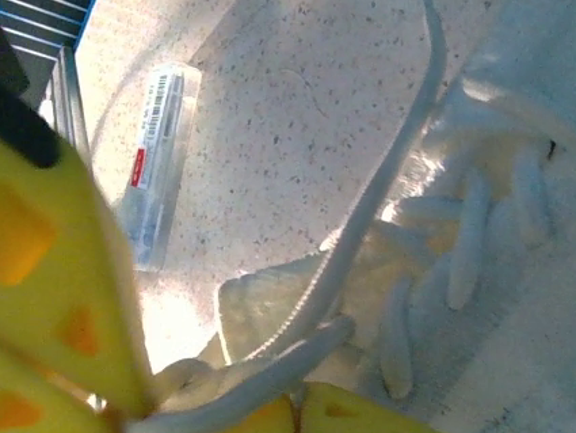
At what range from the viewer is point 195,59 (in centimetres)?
33.0

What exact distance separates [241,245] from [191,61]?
5.56 inches

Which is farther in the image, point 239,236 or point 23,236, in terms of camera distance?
point 239,236

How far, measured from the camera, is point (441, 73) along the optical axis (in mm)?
168

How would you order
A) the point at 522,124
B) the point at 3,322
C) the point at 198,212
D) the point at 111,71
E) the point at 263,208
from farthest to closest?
the point at 111,71 > the point at 198,212 > the point at 263,208 > the point at 522,124 > the point at 3,322

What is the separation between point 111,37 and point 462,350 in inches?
18.39

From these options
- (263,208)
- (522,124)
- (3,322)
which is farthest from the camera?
(263,208)

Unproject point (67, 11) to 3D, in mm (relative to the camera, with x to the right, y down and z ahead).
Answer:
(-256, -237, 611)

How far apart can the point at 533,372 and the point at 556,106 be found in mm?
52

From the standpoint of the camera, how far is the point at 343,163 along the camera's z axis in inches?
8.14

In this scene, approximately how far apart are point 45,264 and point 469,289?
0.241 feet

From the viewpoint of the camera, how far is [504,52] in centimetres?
10.6

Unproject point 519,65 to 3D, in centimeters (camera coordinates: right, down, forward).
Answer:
(4.6, -3.0, 10.4)

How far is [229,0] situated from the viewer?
12.03 inches

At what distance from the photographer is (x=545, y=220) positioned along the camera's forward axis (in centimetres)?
9.8

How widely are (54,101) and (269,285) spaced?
59.3 cm

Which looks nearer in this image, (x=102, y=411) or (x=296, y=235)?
(x=102, y=411)

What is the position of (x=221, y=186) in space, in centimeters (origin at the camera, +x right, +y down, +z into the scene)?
(-3.5, -1.6, 27.9)

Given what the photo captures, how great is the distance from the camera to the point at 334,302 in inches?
3.99

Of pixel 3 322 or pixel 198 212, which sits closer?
pixel 3 322

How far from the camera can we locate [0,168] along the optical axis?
0.07m

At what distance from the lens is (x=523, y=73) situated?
0.338ft
